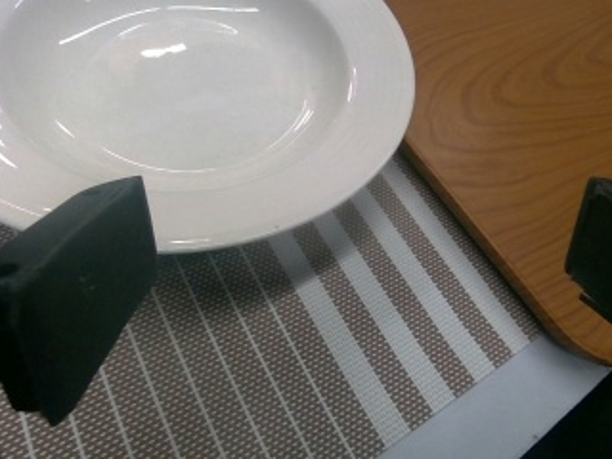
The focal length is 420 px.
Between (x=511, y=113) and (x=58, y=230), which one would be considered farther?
(x=511, y=113)

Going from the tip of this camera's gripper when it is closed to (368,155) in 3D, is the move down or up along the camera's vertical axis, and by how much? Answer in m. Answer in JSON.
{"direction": "up", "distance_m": 0.026}

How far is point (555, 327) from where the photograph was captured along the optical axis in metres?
0.17

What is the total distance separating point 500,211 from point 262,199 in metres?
0.12

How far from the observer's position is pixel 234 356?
156 mm

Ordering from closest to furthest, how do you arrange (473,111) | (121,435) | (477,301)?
(121,435), (477,301), (473,111)

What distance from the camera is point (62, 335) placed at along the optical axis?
0.06 meters

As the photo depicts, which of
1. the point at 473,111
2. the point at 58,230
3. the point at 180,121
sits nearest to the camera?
the point at 58,230

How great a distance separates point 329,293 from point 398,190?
6.5cm

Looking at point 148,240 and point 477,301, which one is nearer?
point 148,240

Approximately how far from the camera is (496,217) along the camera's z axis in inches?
7.79

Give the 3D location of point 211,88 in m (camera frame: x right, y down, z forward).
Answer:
(-0.047, -0.071, 0.212)

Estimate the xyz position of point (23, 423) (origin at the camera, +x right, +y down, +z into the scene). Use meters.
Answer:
(-0.091, 0.063, 0.140)

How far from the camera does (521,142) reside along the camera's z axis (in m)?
0.22

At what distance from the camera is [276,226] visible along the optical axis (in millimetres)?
145

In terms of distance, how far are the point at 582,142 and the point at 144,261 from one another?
0.25 meters

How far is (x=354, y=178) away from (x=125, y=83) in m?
0.13

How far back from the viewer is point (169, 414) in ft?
0.48

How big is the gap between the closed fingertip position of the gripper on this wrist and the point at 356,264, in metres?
0.08

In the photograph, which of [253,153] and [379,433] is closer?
[379,433]

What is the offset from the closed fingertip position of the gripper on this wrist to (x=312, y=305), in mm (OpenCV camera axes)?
(-9, 35, 62)

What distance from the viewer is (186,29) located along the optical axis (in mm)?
229

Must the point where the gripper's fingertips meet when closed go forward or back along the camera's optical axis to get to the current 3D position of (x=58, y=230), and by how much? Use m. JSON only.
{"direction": "back", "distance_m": 0.041}

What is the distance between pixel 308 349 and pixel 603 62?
0.910 feet

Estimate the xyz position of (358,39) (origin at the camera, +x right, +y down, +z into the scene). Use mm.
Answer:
(27, -97, 210)

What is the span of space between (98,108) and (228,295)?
10.9 cm

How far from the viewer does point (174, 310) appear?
0.16 m
